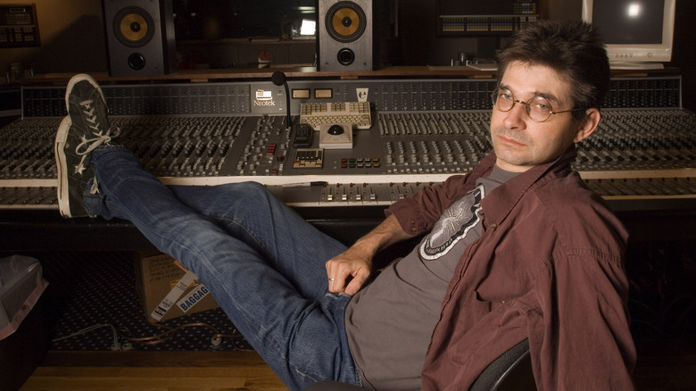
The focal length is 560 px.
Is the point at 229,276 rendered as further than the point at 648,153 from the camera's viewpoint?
No

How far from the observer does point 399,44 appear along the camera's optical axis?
14.3 ft

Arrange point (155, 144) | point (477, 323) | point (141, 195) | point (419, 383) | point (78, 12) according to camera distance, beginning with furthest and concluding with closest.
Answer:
1. point (78, 12)
2. point (155, 144)
3. point (141, 195)
4. point (419, 383)
5. point (477, 323)

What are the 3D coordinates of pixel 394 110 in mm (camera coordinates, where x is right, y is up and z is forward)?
(179, 326, 2154)

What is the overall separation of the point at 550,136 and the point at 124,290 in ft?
6.94

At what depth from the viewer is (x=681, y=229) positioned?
58.0 inches

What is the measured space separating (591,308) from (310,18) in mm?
5239

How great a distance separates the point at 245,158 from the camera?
1768 millimetres

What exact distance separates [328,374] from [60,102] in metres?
1.61

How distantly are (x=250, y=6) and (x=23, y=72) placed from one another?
11.0 feet

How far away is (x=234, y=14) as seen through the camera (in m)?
5.46

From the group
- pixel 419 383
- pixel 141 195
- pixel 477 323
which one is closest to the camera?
pixel 477 323

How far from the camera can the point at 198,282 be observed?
90.6 inches

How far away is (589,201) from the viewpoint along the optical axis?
92 centimetres

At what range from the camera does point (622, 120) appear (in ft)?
6.57

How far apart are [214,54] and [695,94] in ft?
13.5

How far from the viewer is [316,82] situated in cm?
216

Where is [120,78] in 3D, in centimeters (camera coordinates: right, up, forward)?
(-88, 45, 216)

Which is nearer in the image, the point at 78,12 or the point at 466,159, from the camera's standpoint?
the point at 466,159

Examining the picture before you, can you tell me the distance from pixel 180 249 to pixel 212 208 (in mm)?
199

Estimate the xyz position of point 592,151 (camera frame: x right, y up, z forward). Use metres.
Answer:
(0.76, 0.14, 1.75)

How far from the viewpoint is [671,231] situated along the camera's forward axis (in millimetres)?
1473
